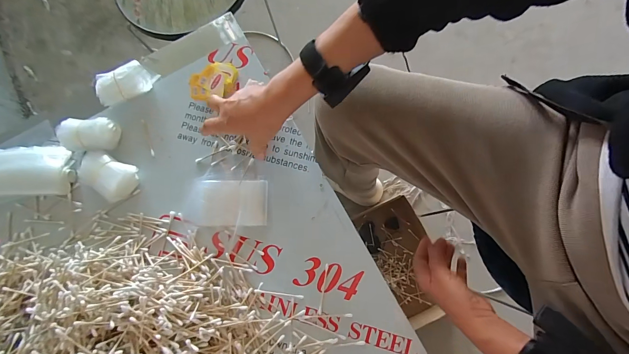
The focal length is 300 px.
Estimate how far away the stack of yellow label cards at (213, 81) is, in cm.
50.3
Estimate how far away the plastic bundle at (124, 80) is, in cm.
49.9
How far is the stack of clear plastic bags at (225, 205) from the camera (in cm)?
46.7
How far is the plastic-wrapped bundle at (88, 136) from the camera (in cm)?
48.7
